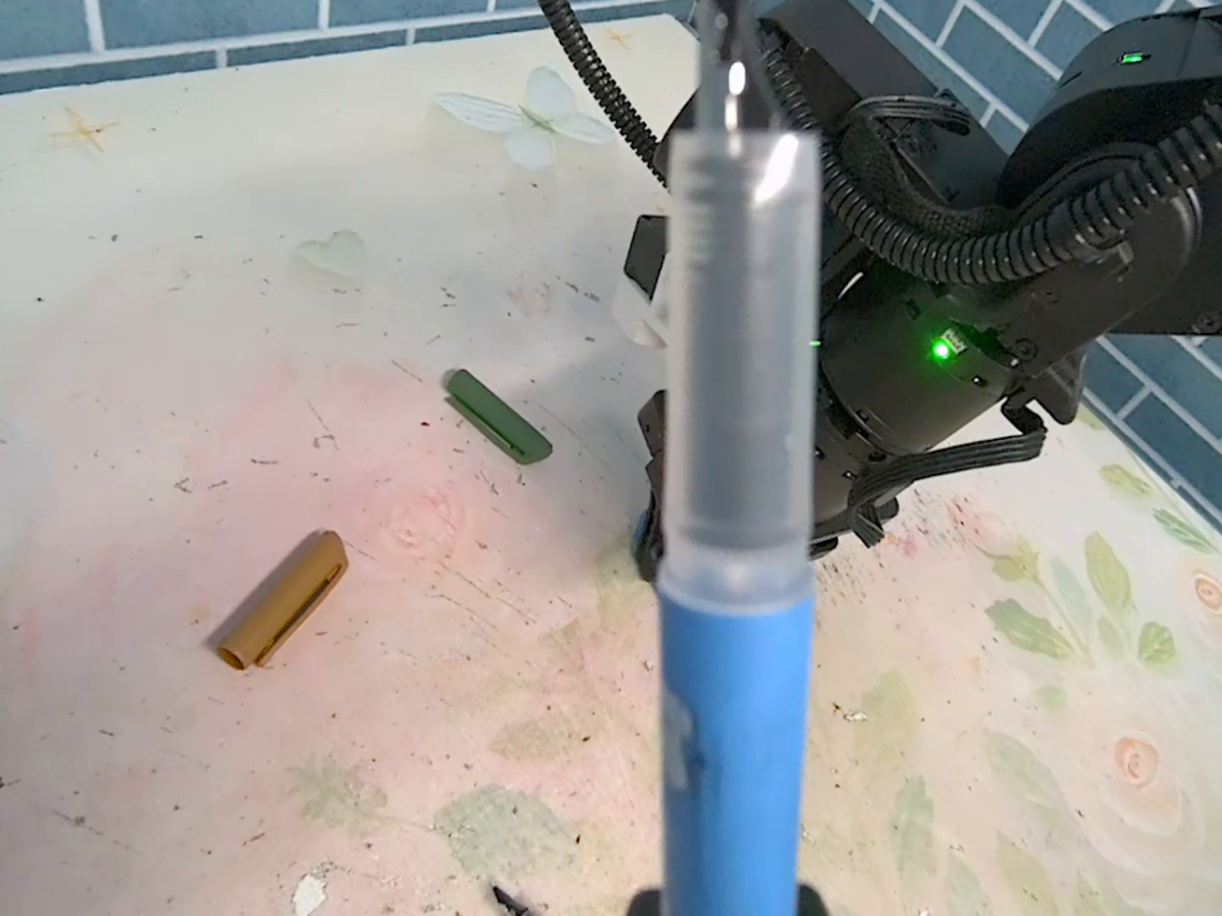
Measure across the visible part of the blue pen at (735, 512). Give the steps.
Real span ≈ 1.1 cm
Edges: (662, 512), (810, 514)
Span in pixels = √((810 - 662)² + (514 - 512)²) = 148 px
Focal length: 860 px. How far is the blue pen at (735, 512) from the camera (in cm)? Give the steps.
Distance = focal length × real span / span in pixels = 860 × 1.1 / 148 = 6.4 cm
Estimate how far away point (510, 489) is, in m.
0.406
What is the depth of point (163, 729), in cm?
29.9
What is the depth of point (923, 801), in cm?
38.7
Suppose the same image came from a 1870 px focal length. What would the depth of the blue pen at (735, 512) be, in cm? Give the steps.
Distance = focal length × real span / span in pixels = 1870 × 1.1 / 148 = 13.9 cm
